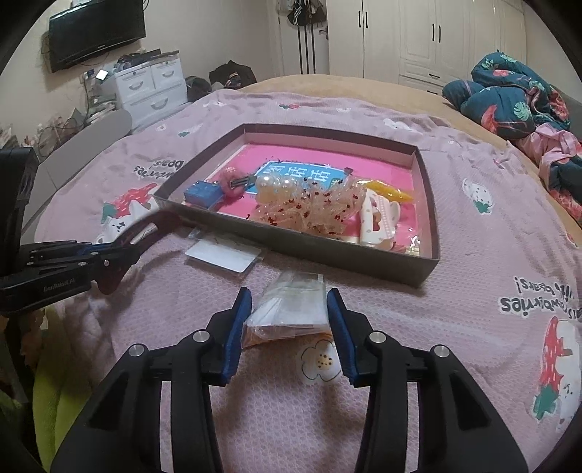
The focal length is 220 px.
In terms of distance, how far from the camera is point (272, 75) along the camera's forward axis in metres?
2.73

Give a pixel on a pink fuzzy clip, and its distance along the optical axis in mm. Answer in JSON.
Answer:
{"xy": [233, 184], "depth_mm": 253}

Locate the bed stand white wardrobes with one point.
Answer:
(437, 40)

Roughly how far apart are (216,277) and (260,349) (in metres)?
0.07

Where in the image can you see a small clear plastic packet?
(291, 309)

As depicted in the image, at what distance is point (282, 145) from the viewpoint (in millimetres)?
365

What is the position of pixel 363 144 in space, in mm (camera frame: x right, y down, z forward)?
(118, -149, 316)

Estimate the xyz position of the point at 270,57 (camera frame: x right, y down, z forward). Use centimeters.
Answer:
(-27.4, -268.7, 250.3)

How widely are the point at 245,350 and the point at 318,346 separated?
0.05m

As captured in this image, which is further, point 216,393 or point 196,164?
point 196,164

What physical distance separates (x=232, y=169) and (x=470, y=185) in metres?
0.35

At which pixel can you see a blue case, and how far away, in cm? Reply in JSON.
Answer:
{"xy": [202, 195], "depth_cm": 23.9}

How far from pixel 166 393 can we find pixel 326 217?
187mm

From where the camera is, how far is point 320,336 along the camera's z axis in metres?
0.15

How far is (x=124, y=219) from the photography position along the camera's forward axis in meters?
0.25

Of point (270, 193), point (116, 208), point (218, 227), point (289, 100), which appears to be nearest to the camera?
point (218, 227)

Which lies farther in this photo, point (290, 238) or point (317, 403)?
point (290, 238)

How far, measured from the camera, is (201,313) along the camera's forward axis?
16.4 centimetres

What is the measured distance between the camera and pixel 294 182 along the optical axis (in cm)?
23.4

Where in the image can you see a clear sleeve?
(224,257)

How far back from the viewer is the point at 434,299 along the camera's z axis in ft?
0.52

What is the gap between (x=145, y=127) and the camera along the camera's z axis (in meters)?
1.10

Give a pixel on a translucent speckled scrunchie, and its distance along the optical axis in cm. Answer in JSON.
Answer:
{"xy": [320, 211], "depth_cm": 18.1}
